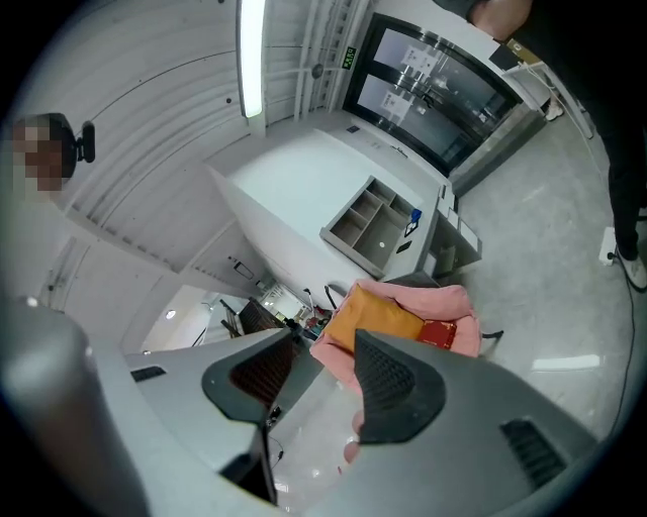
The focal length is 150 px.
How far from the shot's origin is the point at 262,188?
50.30 inches

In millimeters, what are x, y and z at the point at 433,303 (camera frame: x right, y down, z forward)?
(523, 222, 627)

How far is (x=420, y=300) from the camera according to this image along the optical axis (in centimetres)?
70.4

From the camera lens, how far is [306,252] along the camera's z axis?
4.778 ft

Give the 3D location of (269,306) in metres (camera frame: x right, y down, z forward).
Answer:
(-2.079, 1.874, 5.471)

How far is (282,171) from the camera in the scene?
1.382 metres

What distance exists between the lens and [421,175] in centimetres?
189.7

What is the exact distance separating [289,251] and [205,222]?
1.357 metres

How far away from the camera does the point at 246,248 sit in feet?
11.248

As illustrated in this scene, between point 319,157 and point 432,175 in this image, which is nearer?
point 319,157

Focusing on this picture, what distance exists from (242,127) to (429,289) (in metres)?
2.367

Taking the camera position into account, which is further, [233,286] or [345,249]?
[233,286]

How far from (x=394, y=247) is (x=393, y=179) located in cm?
96.1

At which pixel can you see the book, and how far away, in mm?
(441, 332), 564 mm

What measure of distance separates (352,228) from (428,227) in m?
0.608

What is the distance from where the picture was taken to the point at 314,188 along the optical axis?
137.3 cm

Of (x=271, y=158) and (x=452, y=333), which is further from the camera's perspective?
(x=271, y=158)

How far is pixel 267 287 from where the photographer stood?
18.529 ft
